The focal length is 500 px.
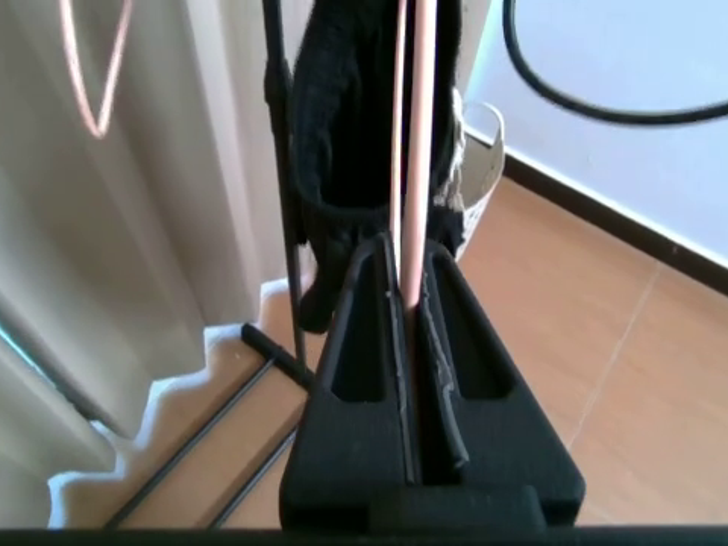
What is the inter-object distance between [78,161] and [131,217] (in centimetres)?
14.0

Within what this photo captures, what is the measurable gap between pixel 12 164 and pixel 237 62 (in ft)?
1.248

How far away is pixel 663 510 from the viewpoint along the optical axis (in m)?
1.054

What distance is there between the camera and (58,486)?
1.018 m

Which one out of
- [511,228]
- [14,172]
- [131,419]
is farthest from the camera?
[511,228]

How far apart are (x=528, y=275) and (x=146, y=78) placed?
44.49 inches

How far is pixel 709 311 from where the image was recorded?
138.5cm

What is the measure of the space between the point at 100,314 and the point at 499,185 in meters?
1.290

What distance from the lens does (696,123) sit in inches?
48.55

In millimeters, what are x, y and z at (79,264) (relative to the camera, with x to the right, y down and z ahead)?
(-458, -13, 790)

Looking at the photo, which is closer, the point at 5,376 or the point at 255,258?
the point at 5,376

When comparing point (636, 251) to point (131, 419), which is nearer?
point (131, 419)

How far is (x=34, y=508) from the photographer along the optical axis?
0.942m

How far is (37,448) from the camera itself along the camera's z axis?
906 mm

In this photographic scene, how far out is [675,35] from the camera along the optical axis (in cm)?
115.3

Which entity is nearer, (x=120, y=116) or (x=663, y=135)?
(x=120, y=116)

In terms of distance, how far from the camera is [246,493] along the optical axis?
1040mm

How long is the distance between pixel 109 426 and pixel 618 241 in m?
1.477

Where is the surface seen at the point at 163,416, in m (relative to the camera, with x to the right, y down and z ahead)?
(-0.468, 0.334, 1.142)

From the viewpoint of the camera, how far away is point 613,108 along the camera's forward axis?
1347 millimetres

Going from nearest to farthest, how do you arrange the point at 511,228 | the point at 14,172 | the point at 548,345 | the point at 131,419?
the point at 14,172
the point at 131,419
the point at 548,345
the point at 511,228

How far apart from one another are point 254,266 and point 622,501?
39.02 inches

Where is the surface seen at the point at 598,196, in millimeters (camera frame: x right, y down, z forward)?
(732, -239, 1533)
